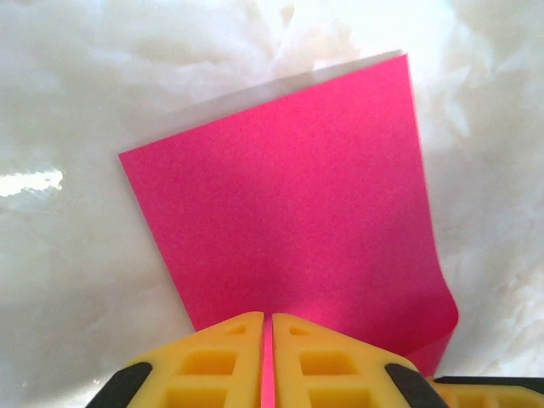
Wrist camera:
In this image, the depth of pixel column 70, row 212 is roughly 8.0 cm.
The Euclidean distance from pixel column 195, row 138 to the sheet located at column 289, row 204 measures 3.4 cm.
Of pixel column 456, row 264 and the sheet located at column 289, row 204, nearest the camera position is the sheet located at column 289, row 204.
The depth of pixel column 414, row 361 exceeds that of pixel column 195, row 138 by 4.9 cm.
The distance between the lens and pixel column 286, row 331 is 7.8 cm.
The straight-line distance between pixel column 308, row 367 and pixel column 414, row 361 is 8.8 cm.
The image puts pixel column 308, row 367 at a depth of 7.2 cm.
